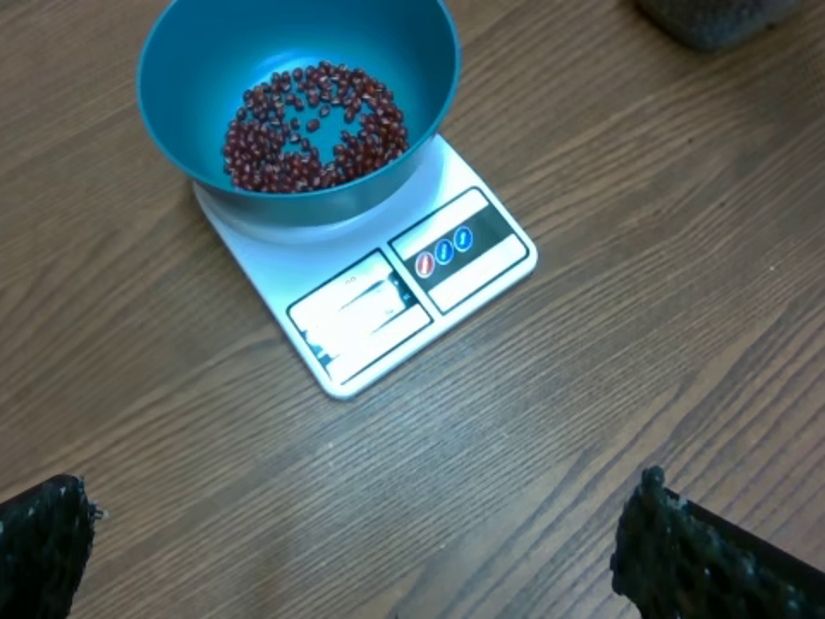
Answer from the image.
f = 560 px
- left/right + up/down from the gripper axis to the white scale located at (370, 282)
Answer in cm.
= right by 0.5 / down by 5.8
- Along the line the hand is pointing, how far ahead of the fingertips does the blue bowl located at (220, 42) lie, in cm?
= 30.1
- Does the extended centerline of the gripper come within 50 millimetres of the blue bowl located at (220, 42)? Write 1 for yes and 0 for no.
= 0
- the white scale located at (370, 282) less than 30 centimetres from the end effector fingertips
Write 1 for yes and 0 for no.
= 1
